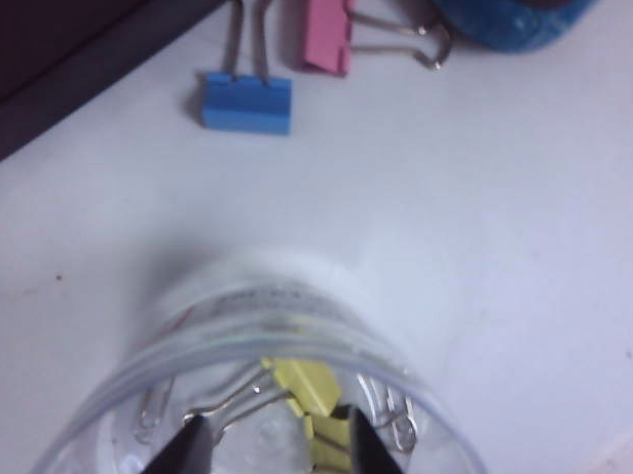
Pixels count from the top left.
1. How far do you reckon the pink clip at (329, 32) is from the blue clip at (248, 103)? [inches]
approx. 1.3 inches
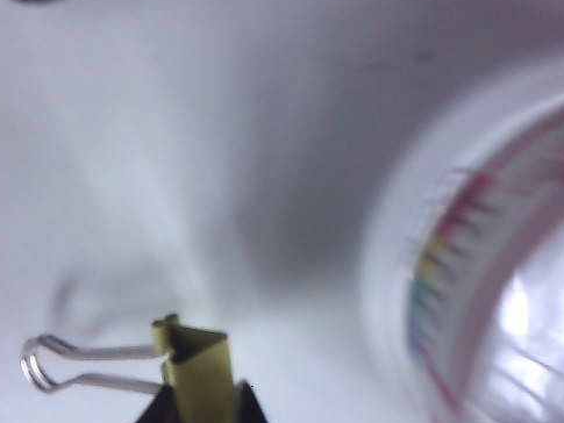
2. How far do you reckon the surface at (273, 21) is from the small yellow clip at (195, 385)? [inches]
approx. 2.8 inches
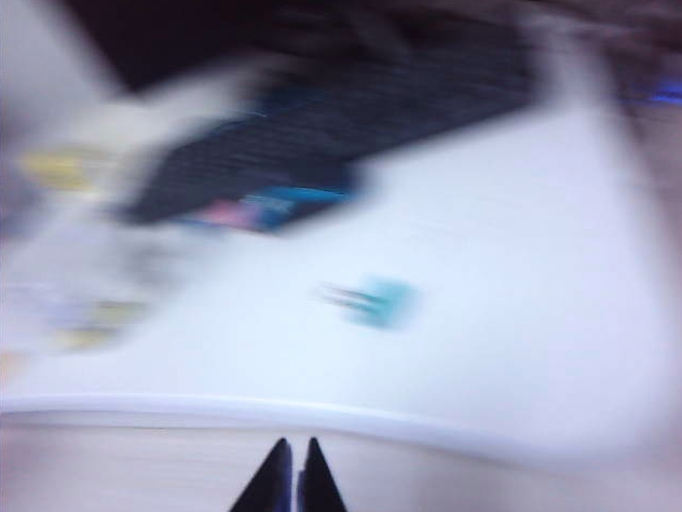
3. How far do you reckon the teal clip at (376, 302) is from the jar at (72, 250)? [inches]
approx. 17.3 inches
